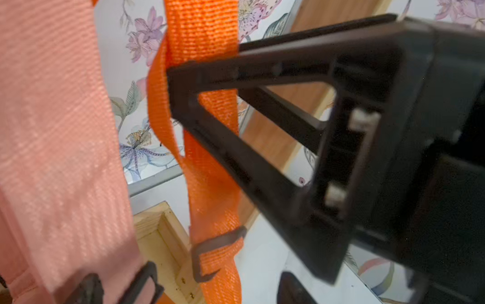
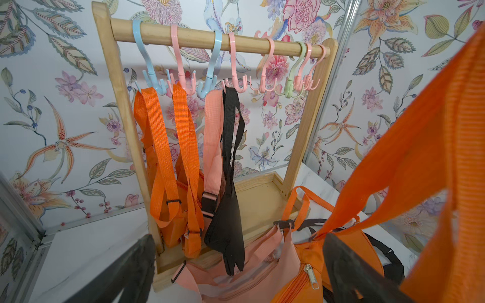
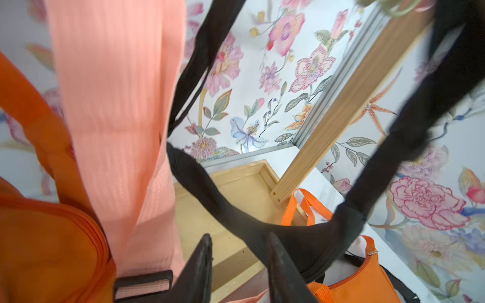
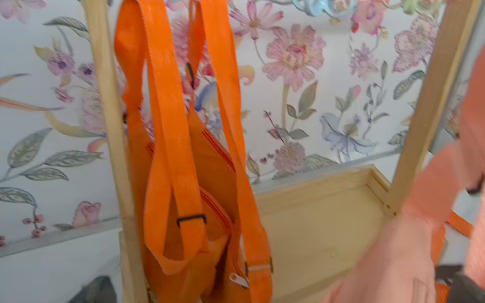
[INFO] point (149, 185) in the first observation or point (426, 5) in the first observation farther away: Point (149, 185) in the first observation
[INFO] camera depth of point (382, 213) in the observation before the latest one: 0.59 meters
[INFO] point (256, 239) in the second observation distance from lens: 0.57 meters
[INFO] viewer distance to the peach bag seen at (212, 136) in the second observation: 0.39 meters
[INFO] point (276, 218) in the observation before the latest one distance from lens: 0.48 meters
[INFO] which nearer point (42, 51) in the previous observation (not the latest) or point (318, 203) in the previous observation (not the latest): Point (42, 51) in the previous observation (not the latest)
